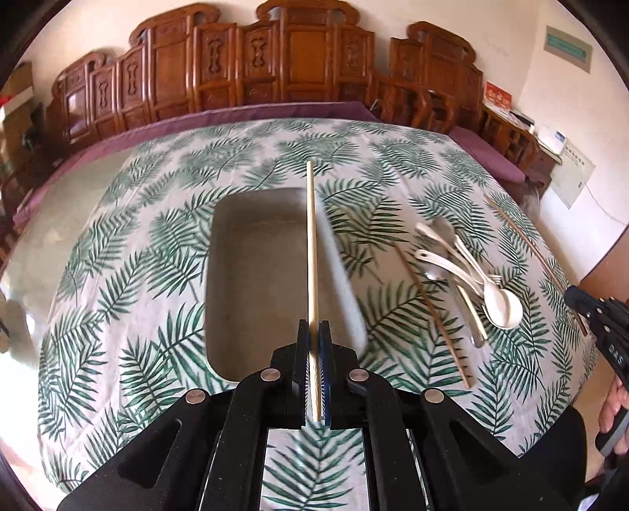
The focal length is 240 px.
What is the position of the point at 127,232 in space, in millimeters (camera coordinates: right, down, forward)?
(-289, -54, 290)

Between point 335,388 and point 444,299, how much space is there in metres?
0.24

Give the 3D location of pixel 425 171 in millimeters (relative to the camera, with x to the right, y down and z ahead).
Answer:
(235, -203, 445)

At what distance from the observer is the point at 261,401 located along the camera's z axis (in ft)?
0.22

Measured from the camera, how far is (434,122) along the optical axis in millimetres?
754

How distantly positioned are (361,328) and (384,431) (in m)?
0.13

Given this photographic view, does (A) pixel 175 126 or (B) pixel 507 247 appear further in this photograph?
(A) pixel 175 126

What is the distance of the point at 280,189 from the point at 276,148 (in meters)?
0.23

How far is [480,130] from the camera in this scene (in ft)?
3.63

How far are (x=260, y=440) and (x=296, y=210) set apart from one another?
0.893 ft

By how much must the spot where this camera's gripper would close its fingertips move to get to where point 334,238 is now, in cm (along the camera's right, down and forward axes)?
(2.0, -6.2, 10.0)

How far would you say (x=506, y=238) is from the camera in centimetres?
34.8

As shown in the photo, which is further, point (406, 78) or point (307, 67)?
point (406, 78)

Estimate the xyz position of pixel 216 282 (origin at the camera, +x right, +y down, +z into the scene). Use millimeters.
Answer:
(-94, 14, 218)

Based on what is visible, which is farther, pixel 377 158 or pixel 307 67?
pixel 307 67

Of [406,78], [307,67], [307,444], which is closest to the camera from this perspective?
[307,444]

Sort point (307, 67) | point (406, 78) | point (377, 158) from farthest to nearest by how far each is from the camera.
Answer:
1. point (406, 78)
2. point (307, 67)
3. point (377, 158)

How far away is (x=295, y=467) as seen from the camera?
0.15 m

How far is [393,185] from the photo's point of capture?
394 millimetres

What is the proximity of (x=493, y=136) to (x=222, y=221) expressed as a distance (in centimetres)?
160.8

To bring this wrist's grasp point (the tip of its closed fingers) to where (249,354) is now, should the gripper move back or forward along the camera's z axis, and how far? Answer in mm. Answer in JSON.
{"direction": "forward", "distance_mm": 80}

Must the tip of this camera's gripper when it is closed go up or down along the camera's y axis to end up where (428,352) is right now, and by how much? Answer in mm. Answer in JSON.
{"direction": "down", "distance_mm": 54}

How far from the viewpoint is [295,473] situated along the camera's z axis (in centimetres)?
14.7

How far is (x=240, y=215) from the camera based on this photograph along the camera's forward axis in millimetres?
286

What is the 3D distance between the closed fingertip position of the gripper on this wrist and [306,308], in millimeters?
113

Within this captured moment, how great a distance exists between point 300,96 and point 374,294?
1165 mm

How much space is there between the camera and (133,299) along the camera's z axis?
0.750 ft
